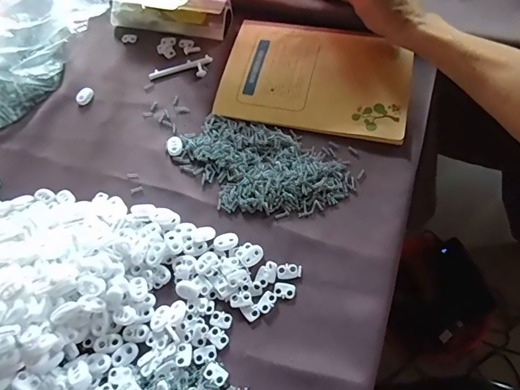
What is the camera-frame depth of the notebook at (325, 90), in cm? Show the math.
Opposite edges: (224, 67), (410, 97)
Physical size across the view ≈ 20.9 cm
Size in pixels = √((410 − 224)² + (97 − 67)²) = 188 px
Focal length ≈ 410 px
Distance from the camera = focal length × physical size ÷ size in pixels = 410 × 20.9 ÷ 188 = 45.6 cm
